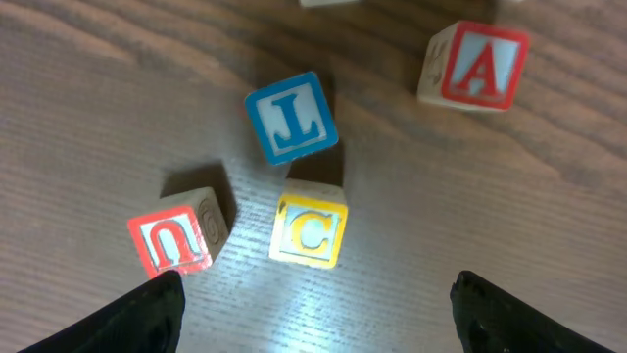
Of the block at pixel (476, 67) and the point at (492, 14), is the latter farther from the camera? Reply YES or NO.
YES
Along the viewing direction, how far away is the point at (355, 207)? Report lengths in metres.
about 0.167 metres
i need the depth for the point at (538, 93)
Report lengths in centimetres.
about 15.5 centimetres
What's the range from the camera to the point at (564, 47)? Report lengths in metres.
about 0.151 metres
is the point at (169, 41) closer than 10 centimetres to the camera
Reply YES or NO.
NO
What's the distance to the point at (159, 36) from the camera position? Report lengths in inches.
about 5.8 inches
